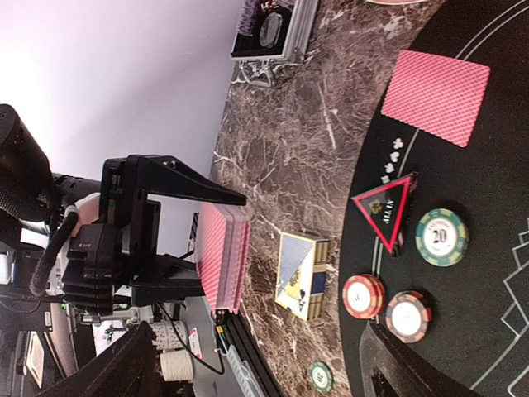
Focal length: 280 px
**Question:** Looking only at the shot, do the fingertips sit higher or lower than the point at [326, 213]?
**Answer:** lower

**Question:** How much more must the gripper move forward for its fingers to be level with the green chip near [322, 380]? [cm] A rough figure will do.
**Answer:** 9 centimeters

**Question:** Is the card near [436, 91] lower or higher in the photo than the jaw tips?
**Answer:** higher

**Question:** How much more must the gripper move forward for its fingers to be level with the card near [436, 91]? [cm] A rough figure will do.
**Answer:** 13 centimeters

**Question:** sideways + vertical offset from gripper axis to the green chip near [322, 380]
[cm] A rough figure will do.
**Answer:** right 7 centimeters, down 21 centimeters

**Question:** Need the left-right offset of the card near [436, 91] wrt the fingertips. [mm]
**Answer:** right 138 millimeters

